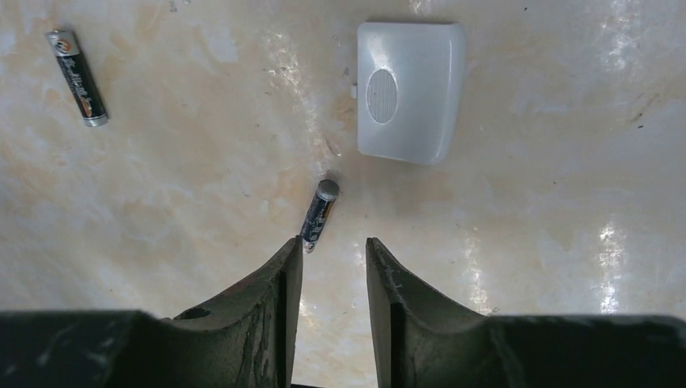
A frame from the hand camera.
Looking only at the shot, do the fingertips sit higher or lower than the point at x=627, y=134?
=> Lower.
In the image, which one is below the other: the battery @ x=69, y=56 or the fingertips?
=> The fingertips.
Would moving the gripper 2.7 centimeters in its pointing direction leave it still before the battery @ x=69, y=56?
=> Yes.
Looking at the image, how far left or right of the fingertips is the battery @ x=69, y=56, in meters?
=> Left by 0.117 meters.
